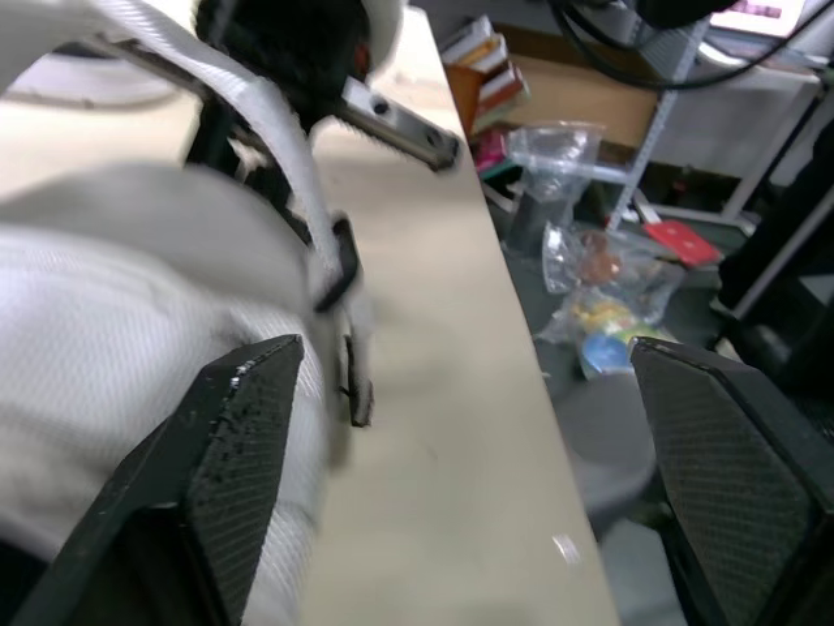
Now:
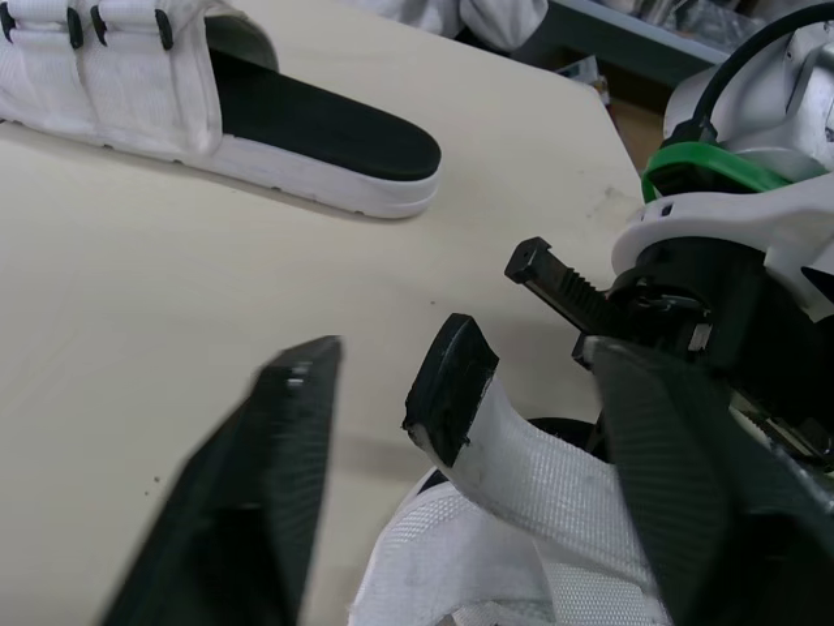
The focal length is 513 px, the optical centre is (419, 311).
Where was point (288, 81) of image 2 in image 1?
out of view
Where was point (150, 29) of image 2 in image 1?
out of view
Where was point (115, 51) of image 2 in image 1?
out of view
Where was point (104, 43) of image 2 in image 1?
out of view
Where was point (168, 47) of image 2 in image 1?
out of view
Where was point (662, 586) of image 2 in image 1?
on the gripper
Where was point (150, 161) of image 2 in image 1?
out of view
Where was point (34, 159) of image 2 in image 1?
out of view
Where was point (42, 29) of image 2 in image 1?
out of view
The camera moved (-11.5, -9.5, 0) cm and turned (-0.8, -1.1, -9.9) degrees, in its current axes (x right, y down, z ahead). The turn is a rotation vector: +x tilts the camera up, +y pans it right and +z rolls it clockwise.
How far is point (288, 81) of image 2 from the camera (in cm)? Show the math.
In image 1: out of view, so can't triangulate
Depth ≈ 30.6 cm
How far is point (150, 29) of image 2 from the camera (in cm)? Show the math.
In image 1: out of view, so can't triangulate
Depth ≈ 22.0 cm
